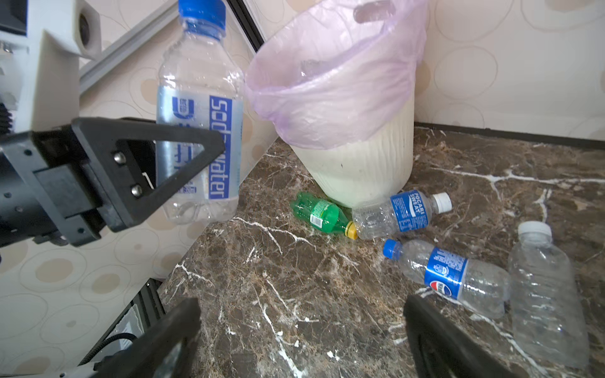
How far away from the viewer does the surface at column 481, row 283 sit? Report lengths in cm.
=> 27.0
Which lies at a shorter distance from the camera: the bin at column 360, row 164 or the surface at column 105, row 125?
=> surface at column 105, row 125
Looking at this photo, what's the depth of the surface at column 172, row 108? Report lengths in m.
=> 0.148
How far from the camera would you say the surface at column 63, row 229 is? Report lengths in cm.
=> 12.1
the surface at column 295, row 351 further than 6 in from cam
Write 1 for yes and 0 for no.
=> 1
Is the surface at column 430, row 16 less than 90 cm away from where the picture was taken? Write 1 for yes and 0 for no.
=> 1
